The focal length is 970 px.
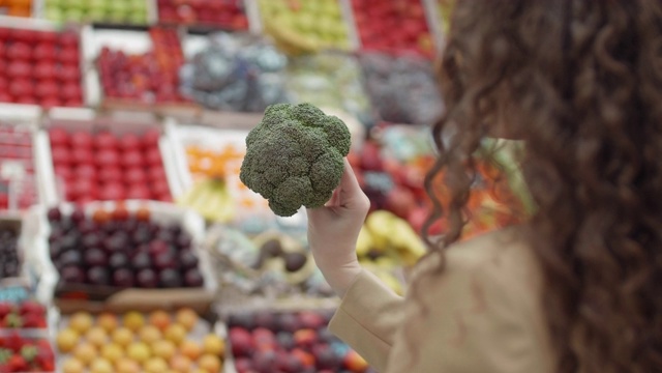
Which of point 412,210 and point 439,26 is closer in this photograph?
point 412,210

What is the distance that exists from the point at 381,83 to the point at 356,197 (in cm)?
359

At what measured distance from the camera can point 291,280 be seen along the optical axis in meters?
3.48

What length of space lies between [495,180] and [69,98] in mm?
3523

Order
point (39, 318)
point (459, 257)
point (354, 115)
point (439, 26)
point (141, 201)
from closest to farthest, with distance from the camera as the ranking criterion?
point (459, 257) → point (39, 318) → point (141, 201) → point (354, 115) → point (439, 26)

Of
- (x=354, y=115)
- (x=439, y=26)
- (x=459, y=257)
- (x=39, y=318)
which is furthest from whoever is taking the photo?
(x=439, y=26)

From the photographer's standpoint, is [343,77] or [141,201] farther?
[343,77]

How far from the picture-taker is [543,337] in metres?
0.97

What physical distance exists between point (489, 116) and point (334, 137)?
1.74 feet

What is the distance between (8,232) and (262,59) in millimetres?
1733

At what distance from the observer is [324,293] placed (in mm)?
3498

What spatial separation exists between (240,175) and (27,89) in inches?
117

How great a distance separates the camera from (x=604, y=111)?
3.09 ft

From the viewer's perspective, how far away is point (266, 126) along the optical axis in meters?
1.56

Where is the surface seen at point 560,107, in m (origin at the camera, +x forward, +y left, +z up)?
(0.96, -0.23, 0.08)

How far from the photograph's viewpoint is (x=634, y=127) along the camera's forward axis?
956 mm

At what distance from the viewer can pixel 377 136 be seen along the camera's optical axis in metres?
4.63

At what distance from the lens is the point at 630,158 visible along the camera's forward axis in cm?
95

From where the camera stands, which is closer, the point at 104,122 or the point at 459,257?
the point at 459,257

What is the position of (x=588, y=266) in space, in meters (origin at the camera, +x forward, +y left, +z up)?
(0.94, -0.25, -0.08)

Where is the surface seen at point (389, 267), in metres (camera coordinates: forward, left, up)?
(3.69, -0.22, -0.31)

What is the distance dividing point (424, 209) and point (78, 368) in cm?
181

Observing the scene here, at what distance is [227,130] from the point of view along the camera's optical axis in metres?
4.47
